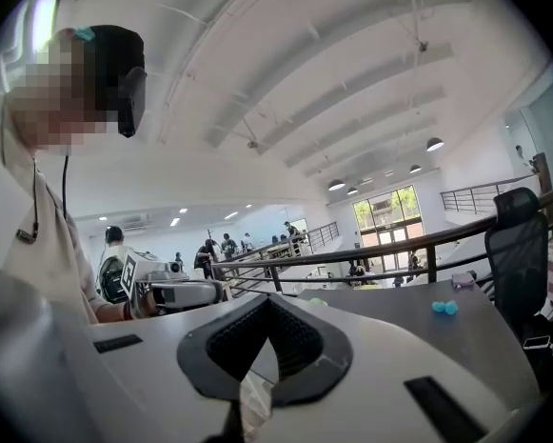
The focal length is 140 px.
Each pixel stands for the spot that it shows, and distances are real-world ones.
1. distance from the spot at [191, 182] to the spot at [302, 292]? Tell me briefly.
I get 2.87 m.
2. Who's farther from the camera here, the spot at [196, 168] or the spot at [219, 273]? Tell me briefly.
I think the spot at [196, 168].
3. Depth to the spot at [302, 292], please. Tell me briefly.
Around 1.02 m.
4. Depth of the spot at [191, 182] from the viewer? Tell me briefly.
2.65 m or so.
5. Estimate how far the spot at [208, 165] lies from the spot at [232, 161] in the physical scene. Tell me briefly.
roughly 0.66 m
6. Work out whether the spot at [136, 262] or the spot at [208, 165] is the more distant one. Tell me briefly.
Probably the spot at [208, 165].
7. What's the depth to the spot at [232, 161]? Tell me briefly.
I'd say 3.41 m.
